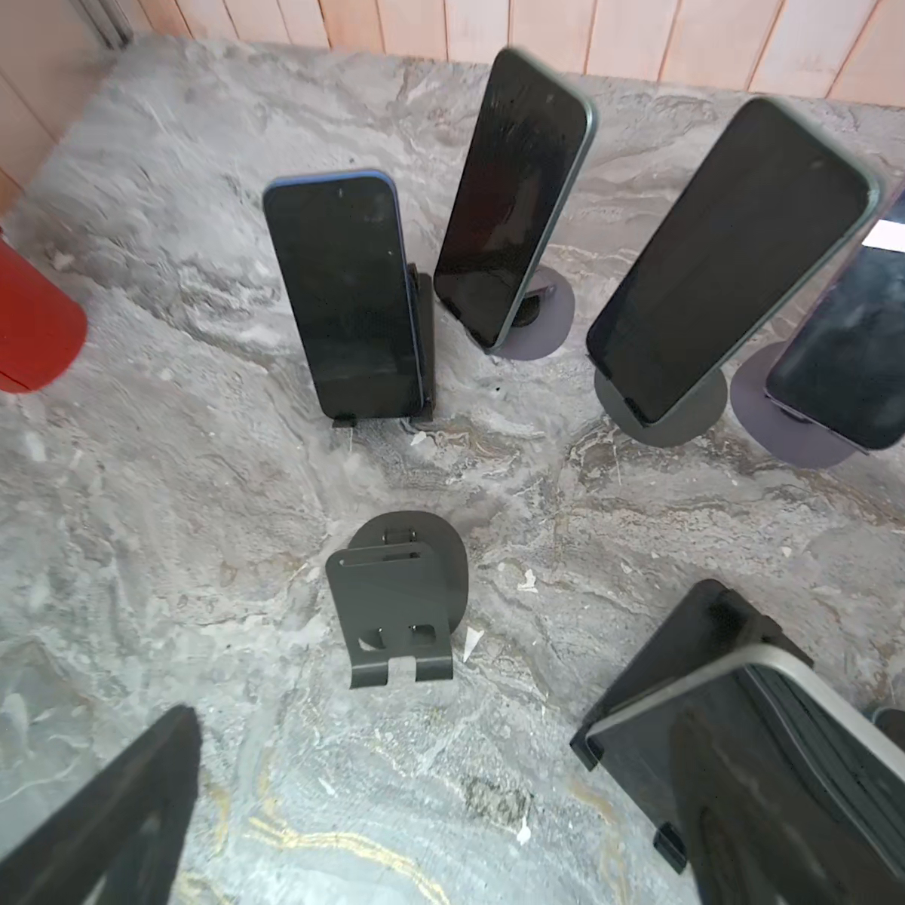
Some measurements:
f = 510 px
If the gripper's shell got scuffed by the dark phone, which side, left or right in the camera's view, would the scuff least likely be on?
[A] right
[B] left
B
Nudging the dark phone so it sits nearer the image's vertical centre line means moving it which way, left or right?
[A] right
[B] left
B
